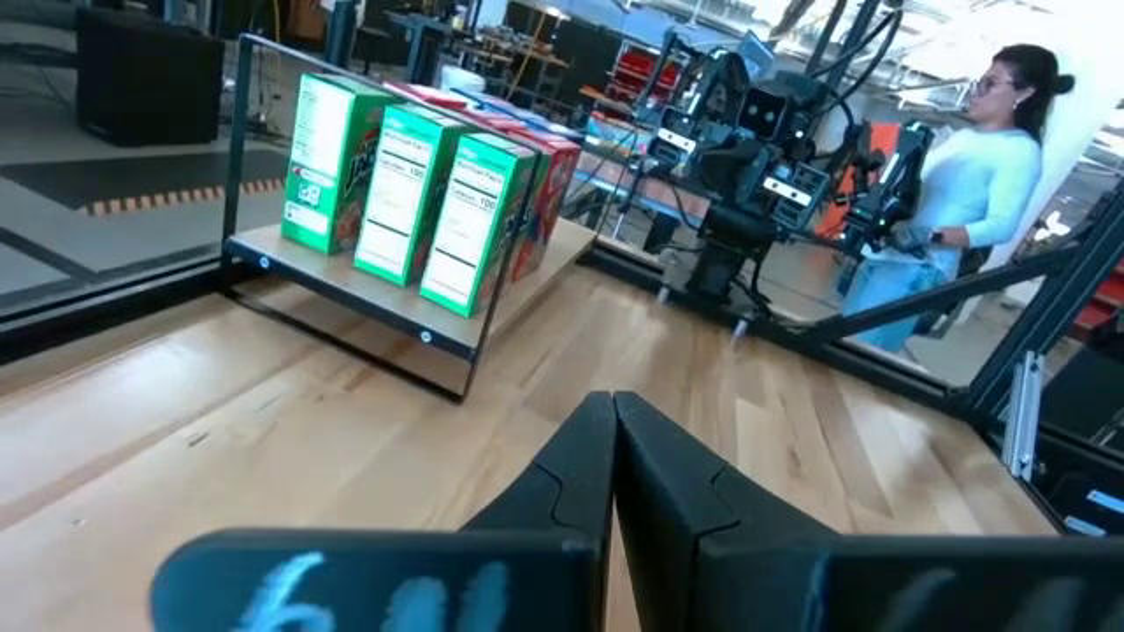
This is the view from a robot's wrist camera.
What distance separates the green box @ [489, 178] from the red box @ [559, 150]?
10.8 centimeters
How wide does the hand have to open to take the green box @ [489, 178]?
5.1 centimeters
Can you estimate how long the green box @ [489, 178] is?
12.5 centimeters
Depth estimate for the green box @ [489, 178], please.
37.1 centimeters
